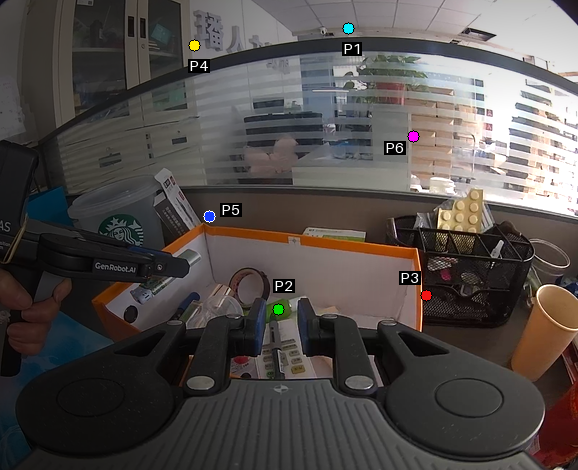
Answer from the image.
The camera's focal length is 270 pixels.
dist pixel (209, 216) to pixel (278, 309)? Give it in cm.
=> 24.2 cm
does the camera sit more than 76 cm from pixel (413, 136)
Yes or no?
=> No
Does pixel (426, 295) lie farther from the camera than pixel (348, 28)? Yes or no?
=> No
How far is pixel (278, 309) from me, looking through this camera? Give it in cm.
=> 33.1 cm
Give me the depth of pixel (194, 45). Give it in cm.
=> 168.6 cm
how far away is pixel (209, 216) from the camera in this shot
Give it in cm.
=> 48.9 cm
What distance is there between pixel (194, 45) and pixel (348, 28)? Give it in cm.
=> 336.5 cm
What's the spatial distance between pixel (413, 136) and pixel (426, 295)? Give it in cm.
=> 21.2 cm
